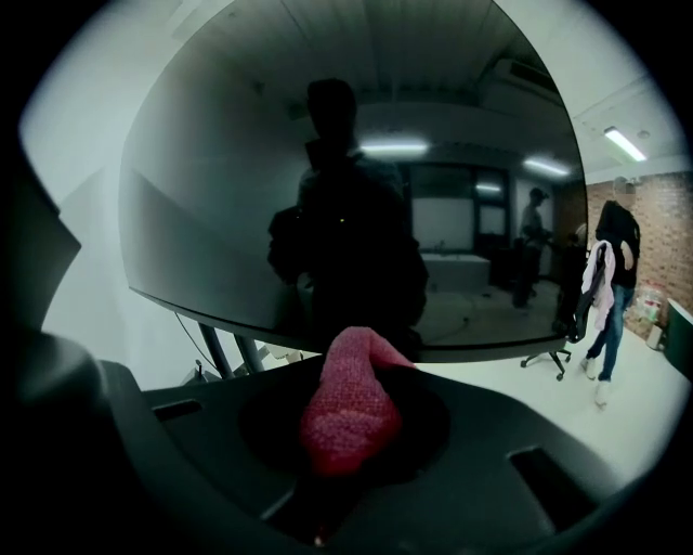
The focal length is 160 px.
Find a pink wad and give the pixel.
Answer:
(350, 408)

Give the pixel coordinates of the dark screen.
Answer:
(358, 163)

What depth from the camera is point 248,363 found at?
38.0 cm
